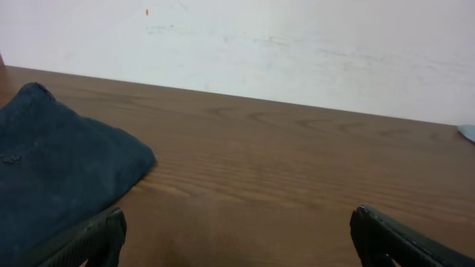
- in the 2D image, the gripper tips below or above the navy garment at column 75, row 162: Below.
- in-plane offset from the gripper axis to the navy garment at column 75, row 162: Left: 7.7 inches and down: 3.3 inches.
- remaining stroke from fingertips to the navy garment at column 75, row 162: 6.6 inches.
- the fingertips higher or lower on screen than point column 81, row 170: Lower.
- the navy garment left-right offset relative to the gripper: Left: 7.7 inches.
